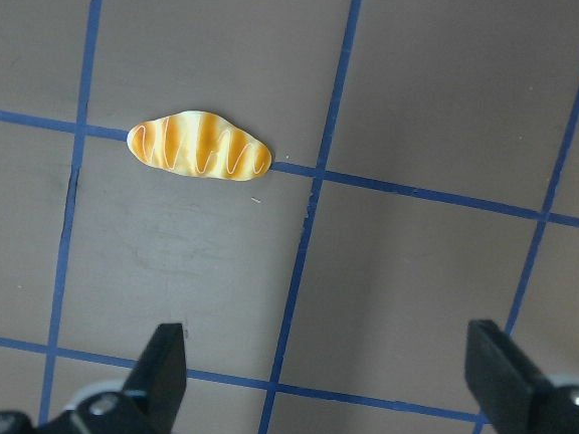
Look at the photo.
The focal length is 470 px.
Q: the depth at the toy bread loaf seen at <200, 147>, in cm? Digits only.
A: 43.0
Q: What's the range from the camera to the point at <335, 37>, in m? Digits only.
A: 0.446
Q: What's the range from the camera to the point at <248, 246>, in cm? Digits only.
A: 48.0
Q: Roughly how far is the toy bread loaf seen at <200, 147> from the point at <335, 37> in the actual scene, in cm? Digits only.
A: 16.4
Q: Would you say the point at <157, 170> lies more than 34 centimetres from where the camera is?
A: Yes.
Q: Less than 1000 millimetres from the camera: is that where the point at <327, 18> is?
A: Yes.
